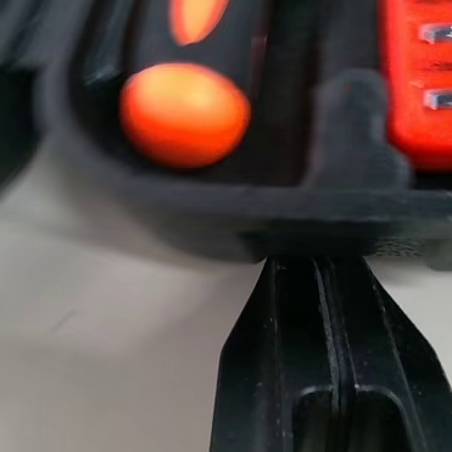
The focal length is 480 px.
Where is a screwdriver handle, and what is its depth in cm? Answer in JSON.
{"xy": [189, 67], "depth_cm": 9.2}
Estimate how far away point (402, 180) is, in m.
0.075
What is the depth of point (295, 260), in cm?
8.2
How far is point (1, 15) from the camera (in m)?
0.096
